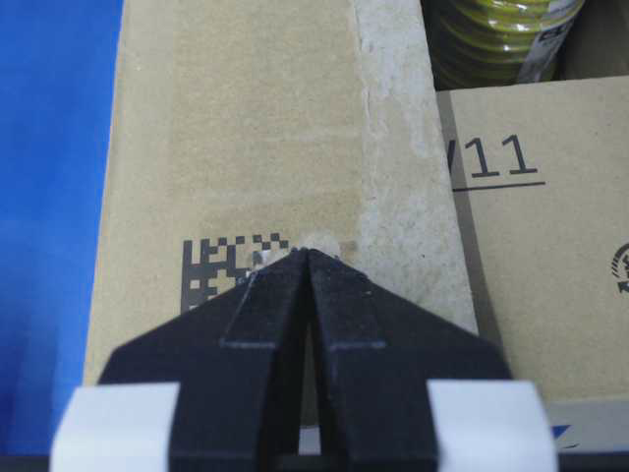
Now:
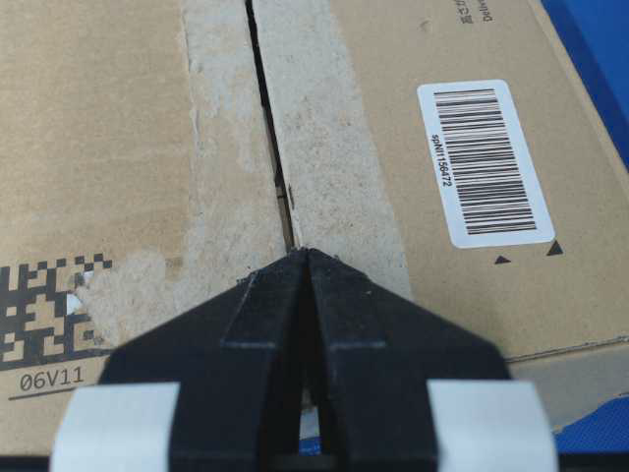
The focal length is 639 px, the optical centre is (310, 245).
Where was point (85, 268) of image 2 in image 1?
[263, 247]
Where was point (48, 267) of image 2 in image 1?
[228, 244]
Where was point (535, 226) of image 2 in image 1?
out of view
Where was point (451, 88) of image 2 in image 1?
out of view
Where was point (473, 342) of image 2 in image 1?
on the gripper
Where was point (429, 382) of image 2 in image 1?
on the gripper
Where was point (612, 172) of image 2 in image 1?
out of view
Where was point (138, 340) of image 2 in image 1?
on the gripper
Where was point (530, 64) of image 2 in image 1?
out of view
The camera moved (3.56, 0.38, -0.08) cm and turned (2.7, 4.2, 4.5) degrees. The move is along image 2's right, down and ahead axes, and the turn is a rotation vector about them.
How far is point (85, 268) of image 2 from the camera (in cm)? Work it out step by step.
Same point in image 1: (263, 247)
Lens distortion: small
Without the rotation = (263, 247) rotated by (-2.7, -4.2, -4.5) degrees = (217, 283)
Parallax in x = 217 − 85 = 132 px
Pixels from centre = 217 − 310 = -93 px
Depth = (focal length × move right − pixels from centre × move ahead) ÷ parallax = (639 × 3.56 − (-93) × (-0.08)) ÷ 132 = (2274.84 − 7.44) ÷ 132 = 2267.4 ÷ 132 = 17.2 cm
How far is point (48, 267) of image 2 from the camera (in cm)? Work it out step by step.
Same point in image 1: (228, 244)
Lens distortion: small
Without the rotation = (228, 244) rotated by (-2.7, -4.2, -4.5) degrees = (181, 283)
Parallax in x = 181 − 48 = 133 px
Pixels from centre = 181 − 310 = -129 px
Depth = (focal length × move right − pixels from centre × move ahead) ÷ parallax = (639 × 3.56 − (-129) × (-0.08)) ÷ 133 = (2274.84 − 10.32) ÷ 133 = 2264.52 ÷ 133 = 17.0 cm
